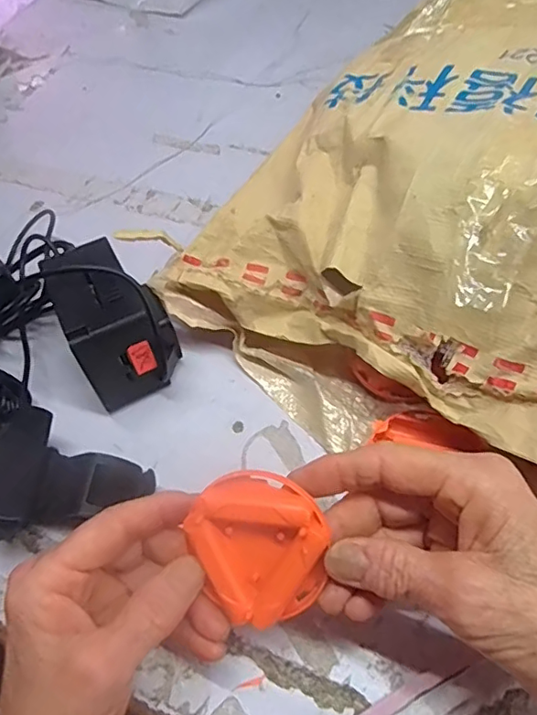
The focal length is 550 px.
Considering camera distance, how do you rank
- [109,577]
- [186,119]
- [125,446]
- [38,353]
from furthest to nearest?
[186,119] > [38,353] > [125,446] > [109,577]

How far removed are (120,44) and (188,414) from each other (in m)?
0.485

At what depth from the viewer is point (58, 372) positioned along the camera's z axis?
369mm

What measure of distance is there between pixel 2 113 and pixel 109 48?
14.6cm

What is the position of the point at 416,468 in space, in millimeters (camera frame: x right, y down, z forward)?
(58, 44, 219)

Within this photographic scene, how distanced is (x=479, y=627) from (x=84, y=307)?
242mm

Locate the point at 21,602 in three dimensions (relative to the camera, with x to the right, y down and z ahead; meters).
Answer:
(-0.098, 0.097, 0.220)

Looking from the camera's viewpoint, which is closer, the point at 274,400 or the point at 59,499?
the point at 59,499

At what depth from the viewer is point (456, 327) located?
277 millimetres

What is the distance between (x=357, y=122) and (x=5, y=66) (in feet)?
1.597

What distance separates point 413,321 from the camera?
290 millimetres

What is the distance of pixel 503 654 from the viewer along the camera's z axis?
18.7cm

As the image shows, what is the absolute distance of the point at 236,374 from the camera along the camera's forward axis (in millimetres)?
355

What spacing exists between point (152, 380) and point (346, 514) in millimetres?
154

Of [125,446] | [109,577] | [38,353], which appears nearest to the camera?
[109,577]

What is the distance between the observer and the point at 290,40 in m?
0.598

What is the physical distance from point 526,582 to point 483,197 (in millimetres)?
167

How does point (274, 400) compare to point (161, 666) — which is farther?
point (274, 400)

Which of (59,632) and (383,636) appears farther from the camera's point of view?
(383,636)

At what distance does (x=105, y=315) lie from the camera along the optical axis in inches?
11.80

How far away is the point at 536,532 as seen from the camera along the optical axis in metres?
0.197

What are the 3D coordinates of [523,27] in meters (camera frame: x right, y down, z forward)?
(0.148, -0.192, 0.321)

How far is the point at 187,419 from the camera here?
33.9 cm
